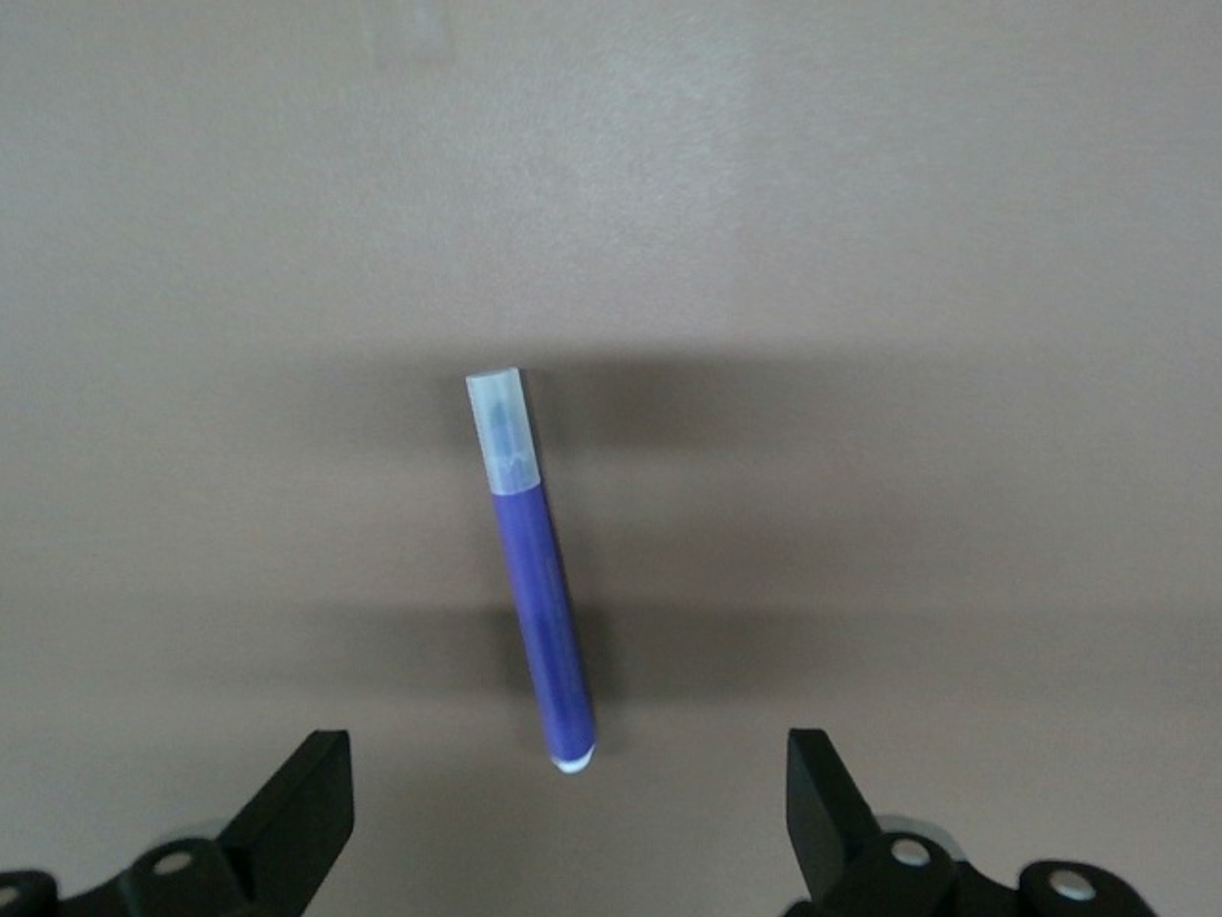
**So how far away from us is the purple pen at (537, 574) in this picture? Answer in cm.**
21.7 cm

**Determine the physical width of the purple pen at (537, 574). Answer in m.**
0.016 m

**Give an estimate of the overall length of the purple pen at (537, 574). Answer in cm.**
12.8 cm

